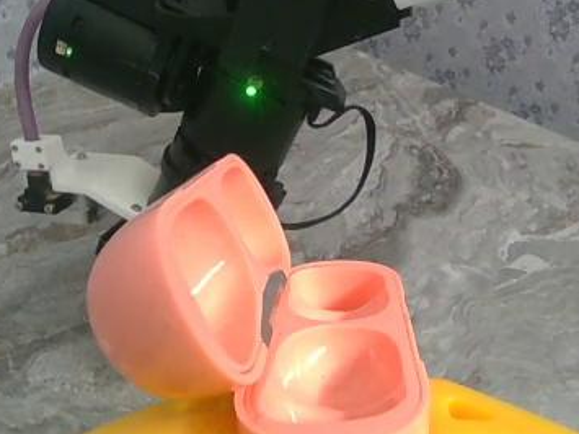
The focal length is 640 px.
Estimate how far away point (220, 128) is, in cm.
29.9
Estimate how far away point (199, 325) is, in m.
0.06
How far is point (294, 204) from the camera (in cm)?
53.7
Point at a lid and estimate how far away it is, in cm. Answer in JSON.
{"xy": [181, 294], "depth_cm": 6.1}
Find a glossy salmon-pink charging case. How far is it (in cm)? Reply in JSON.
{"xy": [315, 421], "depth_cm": 6.9}
